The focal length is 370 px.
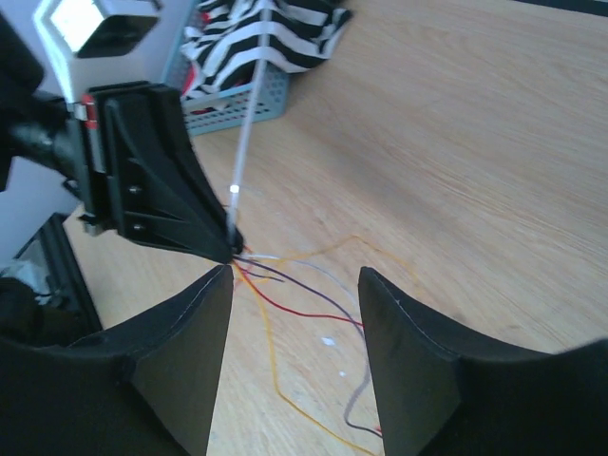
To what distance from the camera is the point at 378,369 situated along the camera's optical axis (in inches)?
4.53

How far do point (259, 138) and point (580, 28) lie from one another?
1.357 feet

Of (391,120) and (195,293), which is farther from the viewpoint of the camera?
(391,120)

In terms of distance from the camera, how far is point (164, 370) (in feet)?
0.246

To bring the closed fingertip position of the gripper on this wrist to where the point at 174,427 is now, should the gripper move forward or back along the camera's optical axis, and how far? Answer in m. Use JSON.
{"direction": "back", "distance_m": 0.068}

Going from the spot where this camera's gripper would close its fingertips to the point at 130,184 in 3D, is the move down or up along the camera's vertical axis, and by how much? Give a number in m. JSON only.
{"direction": "up", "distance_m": 0.048}

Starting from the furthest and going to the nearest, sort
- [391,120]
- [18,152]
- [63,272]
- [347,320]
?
[63,272] → [391,120] → [347,320] → [18,152]

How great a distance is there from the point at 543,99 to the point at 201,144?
49.5 cm

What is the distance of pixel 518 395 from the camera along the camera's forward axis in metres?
0.048

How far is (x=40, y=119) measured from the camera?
256mm

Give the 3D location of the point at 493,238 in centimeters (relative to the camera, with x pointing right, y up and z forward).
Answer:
(18.0, -0.8, 35.6)

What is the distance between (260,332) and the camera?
43.4 centimetres

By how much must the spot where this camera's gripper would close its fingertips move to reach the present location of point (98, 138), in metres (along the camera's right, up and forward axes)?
(-0.120, 0.073, 0.074)

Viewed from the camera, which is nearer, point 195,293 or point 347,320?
point 195,293

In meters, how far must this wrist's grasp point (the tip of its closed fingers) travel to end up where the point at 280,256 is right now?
0.317

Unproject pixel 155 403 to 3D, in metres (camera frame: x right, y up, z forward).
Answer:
(-0.029, -0.033, 0.070)

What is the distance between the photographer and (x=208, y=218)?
250mm

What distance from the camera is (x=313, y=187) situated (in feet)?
1.589

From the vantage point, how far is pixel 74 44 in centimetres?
20.5

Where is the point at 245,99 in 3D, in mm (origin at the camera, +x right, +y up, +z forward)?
(-86, 187, 531)

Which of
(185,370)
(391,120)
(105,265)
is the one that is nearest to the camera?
(185,370)

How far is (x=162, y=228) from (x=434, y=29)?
0.448 meters

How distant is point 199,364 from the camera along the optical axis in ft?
0.330

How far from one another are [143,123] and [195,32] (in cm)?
49.2

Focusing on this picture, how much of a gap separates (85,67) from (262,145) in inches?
14.03

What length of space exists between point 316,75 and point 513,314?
1.412ft
